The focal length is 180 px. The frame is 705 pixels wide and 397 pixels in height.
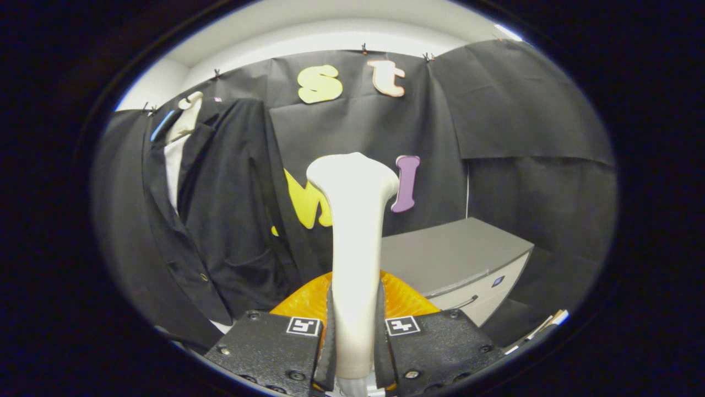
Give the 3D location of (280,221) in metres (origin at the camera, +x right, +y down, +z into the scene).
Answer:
(-0.152, 0.046, 0.323)

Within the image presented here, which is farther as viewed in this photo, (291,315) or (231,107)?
(231,107)

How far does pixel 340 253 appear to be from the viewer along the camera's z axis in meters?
0.121

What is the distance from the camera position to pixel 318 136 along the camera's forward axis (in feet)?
2.173

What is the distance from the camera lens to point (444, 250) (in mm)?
413

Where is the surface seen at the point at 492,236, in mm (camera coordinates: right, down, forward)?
(402, 121, 406)

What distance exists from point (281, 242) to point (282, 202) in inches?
3.56

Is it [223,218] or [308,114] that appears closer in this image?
[223,218]

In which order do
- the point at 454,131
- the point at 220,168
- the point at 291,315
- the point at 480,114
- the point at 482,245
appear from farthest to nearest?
the point at 454,131 → the point at 480,114 → the point at 482,245 → the point at 220,168 → the point at 291,315

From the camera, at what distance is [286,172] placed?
638 mm

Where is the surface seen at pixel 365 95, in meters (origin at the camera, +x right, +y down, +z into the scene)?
(0.036, -0.547, 0.668)

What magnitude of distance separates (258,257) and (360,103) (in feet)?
2.497

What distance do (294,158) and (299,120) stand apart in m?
0.187

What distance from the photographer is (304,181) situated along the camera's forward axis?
66.6cm

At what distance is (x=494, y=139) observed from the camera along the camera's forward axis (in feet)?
1.779

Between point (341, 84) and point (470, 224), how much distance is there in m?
0.858

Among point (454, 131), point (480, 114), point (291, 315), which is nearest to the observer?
point (291, 315)

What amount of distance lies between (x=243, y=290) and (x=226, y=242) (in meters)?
0.126

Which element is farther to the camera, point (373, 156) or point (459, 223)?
point (373, 156)

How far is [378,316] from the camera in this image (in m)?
0.074

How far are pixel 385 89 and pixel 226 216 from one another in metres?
0.843

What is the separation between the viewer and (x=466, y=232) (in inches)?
18.86

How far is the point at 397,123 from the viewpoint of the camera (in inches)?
28.80
